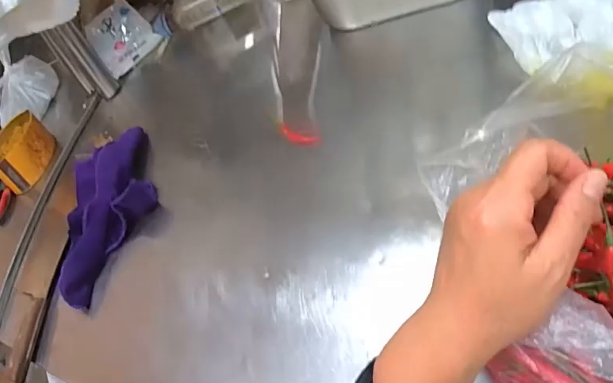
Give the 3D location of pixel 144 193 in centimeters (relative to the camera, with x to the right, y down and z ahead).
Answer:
(-19.8, 0.4, 56.7)

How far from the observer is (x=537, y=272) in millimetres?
210

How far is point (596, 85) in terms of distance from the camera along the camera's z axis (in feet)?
1.007

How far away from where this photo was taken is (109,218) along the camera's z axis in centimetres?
56.6

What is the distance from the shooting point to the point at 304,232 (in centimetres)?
48.4

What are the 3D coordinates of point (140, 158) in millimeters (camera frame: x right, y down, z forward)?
(-228, -40, 631)

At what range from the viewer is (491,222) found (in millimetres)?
215

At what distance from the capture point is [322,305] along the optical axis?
16.14 inches

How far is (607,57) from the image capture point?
26.4 cm

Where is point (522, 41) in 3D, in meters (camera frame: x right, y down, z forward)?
(0.216, -0.156, 0.448)

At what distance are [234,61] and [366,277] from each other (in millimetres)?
412

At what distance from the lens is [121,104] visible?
0.761m

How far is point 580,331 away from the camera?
8.84 inches
